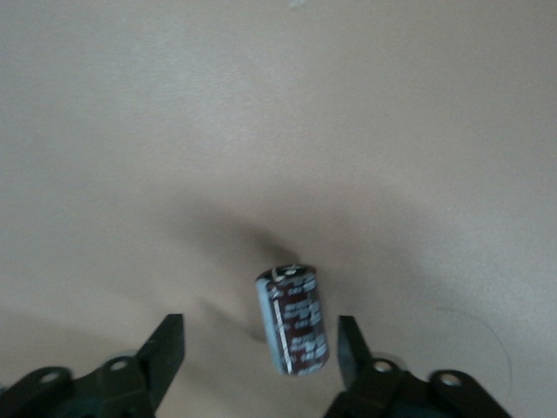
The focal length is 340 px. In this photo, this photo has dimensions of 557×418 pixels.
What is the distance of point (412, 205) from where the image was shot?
17.8cm

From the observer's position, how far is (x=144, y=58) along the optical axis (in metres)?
0.17

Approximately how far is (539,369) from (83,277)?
10.18 inches

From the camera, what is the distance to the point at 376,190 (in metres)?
0.18

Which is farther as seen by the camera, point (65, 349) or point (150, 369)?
point (65, 349)

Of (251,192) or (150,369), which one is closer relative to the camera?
(150,369)

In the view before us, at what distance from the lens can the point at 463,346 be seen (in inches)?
7.35

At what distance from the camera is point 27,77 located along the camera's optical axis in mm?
173

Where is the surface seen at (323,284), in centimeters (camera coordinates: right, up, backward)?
(2.3, -3.9, -18.4)

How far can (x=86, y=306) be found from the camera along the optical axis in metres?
0.19

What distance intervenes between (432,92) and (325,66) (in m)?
0.06

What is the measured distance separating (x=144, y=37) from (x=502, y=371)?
0.27 meters

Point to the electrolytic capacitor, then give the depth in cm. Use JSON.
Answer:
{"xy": [292, 320], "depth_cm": 15.8}

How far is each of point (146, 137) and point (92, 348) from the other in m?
0.12

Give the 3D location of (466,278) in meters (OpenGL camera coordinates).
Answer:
(0.101, -0.036, -0.182)

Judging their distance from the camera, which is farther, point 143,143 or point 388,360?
point 143,143

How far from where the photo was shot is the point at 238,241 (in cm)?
18.2

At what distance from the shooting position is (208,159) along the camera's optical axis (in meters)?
0.18
